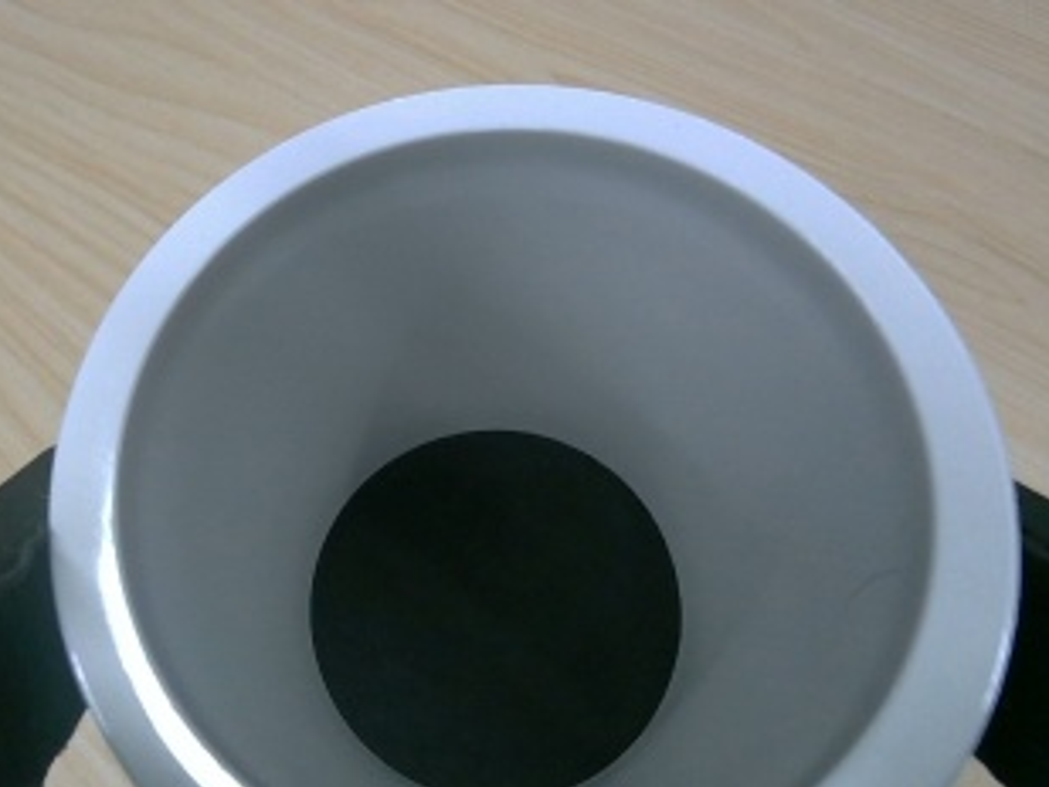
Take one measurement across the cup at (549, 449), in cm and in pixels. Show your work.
Real size ~ 8.7 cm
Edge pixels: (59, 449), (1003, 449)
Size in the image = 1003 - 59 = 944 px
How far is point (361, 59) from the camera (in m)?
0.23
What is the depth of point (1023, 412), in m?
0.17
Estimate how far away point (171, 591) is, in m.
0.07
